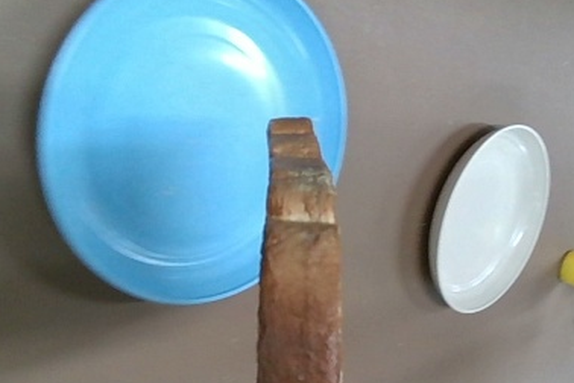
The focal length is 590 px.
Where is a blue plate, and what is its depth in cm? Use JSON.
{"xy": [158, 128], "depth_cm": 33.4}
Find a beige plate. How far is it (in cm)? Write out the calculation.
Pixel: (491, 216)
Opposite edges: (451, 309), (524, 126)
Span in the image = √((524 − 451)² + (309 − 126)²) = 197 px
True span ≈ 20.3 cm
Depth = focal length × true span / span in the image = 590 × 20.3 / 197 = 60.8 cm
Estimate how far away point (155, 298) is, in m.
0.355
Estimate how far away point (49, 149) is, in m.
0.287
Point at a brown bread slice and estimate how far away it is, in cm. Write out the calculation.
Pixel: (301, 310)
Opposite edges: (258, 337), (340, 337)
Span in the image = 340 − 258 = 82 px
True span ≈ 1.7 cm
Depth = focal length × true span / span in the image = 590 × 1.7 / 82 = 12.2 cm
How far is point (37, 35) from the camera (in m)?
0.285
